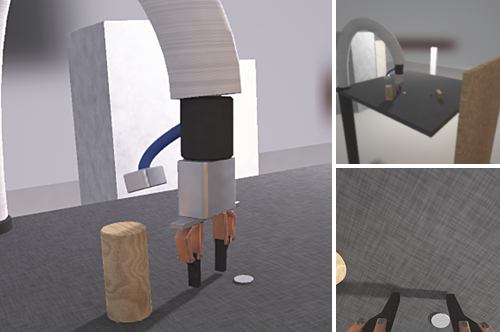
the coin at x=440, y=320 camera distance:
12.1 centimetres
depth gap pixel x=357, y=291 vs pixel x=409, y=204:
3.3 centimetres
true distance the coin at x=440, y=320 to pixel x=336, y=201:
16.2 centimetres
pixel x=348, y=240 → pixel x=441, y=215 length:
9.4 centimetres
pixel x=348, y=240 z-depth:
10.8 centimetres
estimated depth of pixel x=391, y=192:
9.2 centimetres
